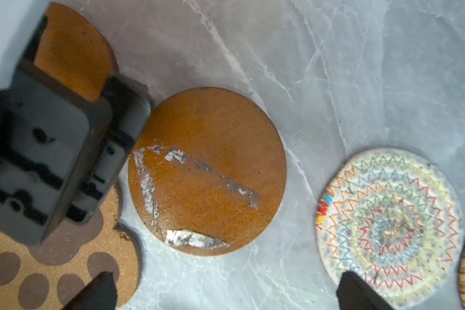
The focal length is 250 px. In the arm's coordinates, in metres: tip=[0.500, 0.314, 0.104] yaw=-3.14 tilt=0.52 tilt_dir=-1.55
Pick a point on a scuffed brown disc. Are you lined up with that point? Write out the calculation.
Scuffed brown disc: pixel (208, 154)
Spot straight below the gripper: (229, 228)
Error right in the picture ≈ -0.014 m
Error up in the picture ≈ 0.048 m
Picture right, in the arm's axes = (cos(yaw), sin(yaw)) = (cos(-3.14), sin(-3.14)) = (-1.000, -0.002)
Picture up, in the arm's axes = (-sin(yaw), cos(yaw)) = (0.002, -1.000)
Move = error right × picture right + error up × picture up = -0.014 × (-1.000, -0.002) + 0.048 × (0.002, -1.000) = (0.014, -0.048) m
Goal = tip + move = (0.500, 0.314) + (0.014, -0.048) = (0.514, 0.266) m
Distance to move = √(0.014² + (-0.048)²) = 0.050 m
Lined up (within 0.02 m)? 0.050 ≥ 0.02, so no
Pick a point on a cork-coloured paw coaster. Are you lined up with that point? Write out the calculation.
Cork-coloured paw coaster: pixel (23, 280)
Spot straight below the gripper: (229, 228)
Error right in the picture ≈ -0.144 m
Error up in the picture ≈ -0.035 m
Picture right, in the arm's axes = (cos(yaw), sin(yaw)) = (cos(-3.14), sin(-3.14)) = (-1.000, -0.002)
Picture up, in the arm's axes = (-sin(yaw), cos(yaw)) = (0.002, -1.000)
Move = error right × picture right + error up × picture up = -0.144 × (-1.000, -0.002) + (-0.035) × (0.002, -1.000) = (0.144, 0.035) m
Goal = tip + move = (0.500, 0.314) + (0.144, 0.035) = (0.644, 0.349) m
Distance to move = √(0.144² + 0.035²) = 0.148 m
Lined up (within 0.02 m)? 0.148 ≥ 0.02, so no
